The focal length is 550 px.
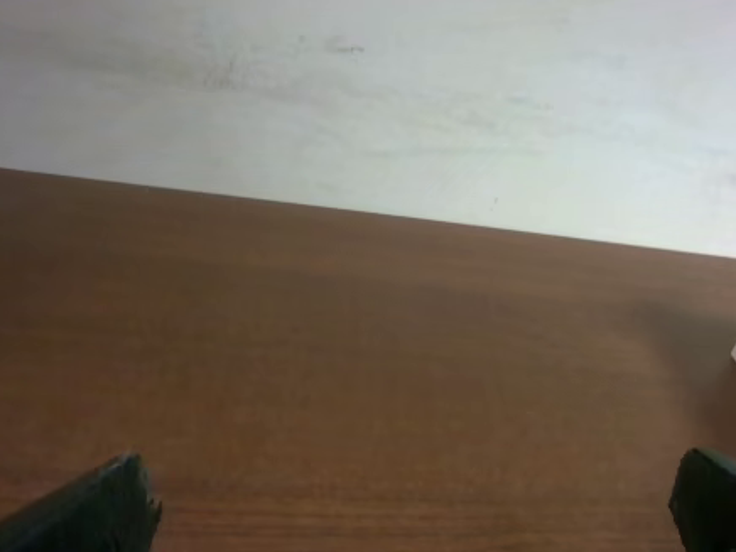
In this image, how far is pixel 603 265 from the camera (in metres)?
0.56

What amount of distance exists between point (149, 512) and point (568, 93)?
56.9 cm

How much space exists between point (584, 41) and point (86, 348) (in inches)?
20.24

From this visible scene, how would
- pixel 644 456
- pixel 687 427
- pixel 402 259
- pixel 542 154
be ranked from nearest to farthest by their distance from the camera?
pixel 644 456 → pixel 687 427 → pixel 402 259 → pixel 542 154

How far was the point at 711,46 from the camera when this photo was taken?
20.69 inches

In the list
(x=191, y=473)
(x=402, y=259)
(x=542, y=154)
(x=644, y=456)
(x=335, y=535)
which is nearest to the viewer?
(x=335, y=535)

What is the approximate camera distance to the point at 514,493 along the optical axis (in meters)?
0.30

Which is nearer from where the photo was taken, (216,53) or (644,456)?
(644,456)

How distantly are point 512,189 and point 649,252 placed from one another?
0.18m

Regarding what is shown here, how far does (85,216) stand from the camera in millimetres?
547

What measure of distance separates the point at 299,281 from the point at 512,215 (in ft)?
0.92

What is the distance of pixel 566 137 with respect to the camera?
0.58m

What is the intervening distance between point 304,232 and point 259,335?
17.9 cm

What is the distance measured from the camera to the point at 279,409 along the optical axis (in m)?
0.34

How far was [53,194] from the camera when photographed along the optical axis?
1.908 ft

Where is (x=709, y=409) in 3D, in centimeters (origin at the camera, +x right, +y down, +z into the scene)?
(24.7, 9.7, 37.1)

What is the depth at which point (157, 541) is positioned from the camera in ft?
0.85

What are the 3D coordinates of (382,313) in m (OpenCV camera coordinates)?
(0.013, 0.030, 0.446)

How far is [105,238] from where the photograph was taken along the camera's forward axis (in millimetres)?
510

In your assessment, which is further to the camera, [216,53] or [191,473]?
[216,53]

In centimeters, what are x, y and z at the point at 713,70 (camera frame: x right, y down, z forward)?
(35.8, -21.4, 53.7)

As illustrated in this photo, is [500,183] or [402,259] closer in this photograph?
[402,259]

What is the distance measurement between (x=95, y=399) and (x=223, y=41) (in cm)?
37.1
